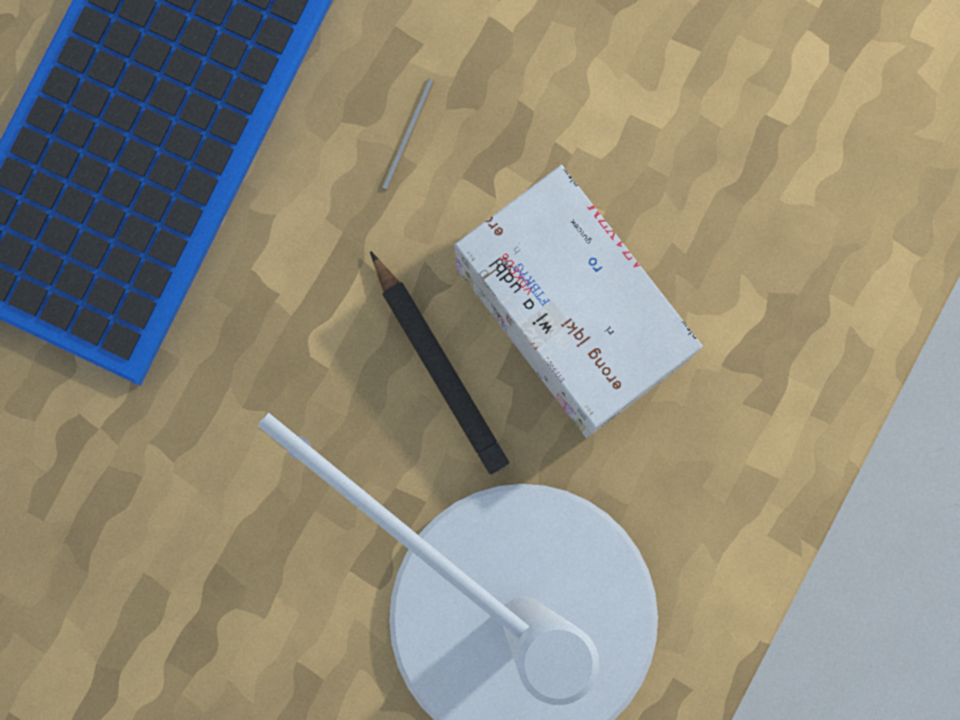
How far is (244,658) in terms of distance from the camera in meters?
0.920

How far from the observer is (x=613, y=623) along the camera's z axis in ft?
2.978

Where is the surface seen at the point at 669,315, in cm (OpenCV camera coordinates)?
(9.7, -2.3, 86.7)

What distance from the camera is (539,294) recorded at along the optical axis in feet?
2.849

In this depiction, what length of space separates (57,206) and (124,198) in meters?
0.037

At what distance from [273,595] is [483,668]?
0.121 m

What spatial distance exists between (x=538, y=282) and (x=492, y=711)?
230 mm

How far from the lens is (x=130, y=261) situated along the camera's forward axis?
0.928 metres

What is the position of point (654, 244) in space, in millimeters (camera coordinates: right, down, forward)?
(97, -64, 946)

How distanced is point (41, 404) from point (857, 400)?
450mm

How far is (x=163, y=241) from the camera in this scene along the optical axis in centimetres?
93.0

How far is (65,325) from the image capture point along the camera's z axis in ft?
3.032

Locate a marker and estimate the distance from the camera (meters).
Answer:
(440,369), 0.925 meters

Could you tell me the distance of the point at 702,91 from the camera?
3.140 ft

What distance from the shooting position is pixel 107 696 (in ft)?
3.009
